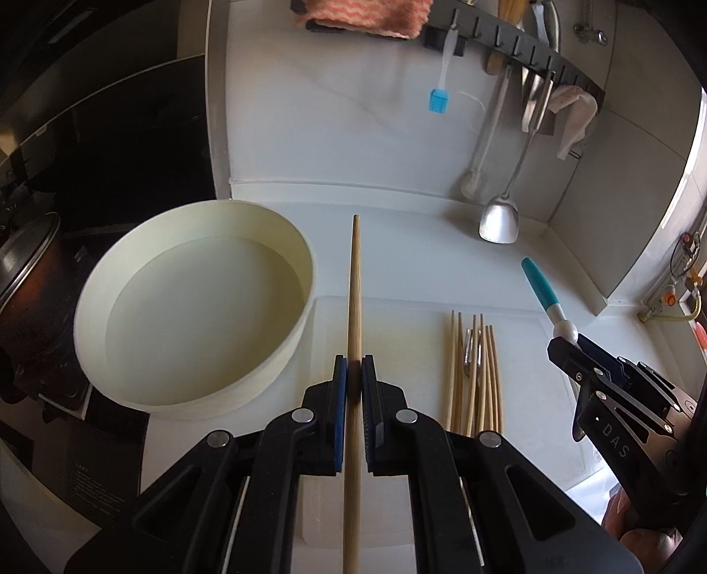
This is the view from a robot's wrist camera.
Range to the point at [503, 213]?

451 mm

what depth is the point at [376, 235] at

450 mm

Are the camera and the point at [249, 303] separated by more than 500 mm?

no

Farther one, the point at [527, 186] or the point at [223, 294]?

the point at [527, 186]

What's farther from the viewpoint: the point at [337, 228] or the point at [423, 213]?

the point at [423, 213]

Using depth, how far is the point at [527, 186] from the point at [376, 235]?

390 mm

